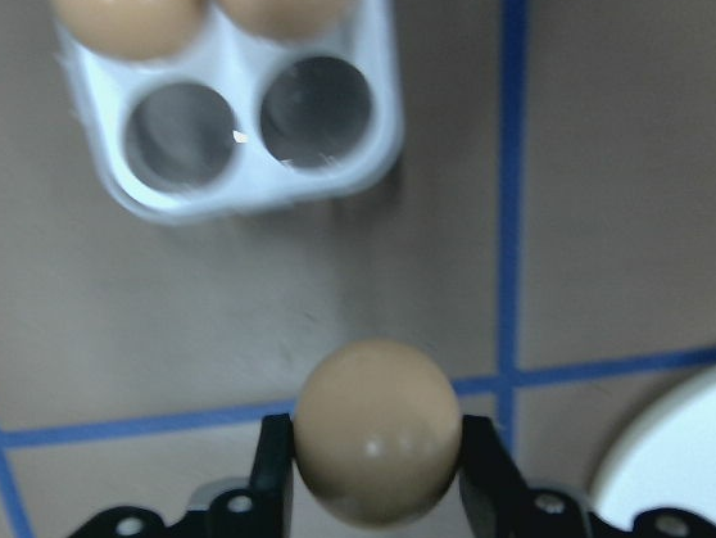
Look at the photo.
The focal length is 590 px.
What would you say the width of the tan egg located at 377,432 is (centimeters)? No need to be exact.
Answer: It's about 4 cm across.
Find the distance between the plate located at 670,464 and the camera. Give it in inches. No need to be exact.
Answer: Somewhere near 12 in.
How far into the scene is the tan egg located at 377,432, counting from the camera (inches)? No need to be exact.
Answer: Estimated at 5 in.
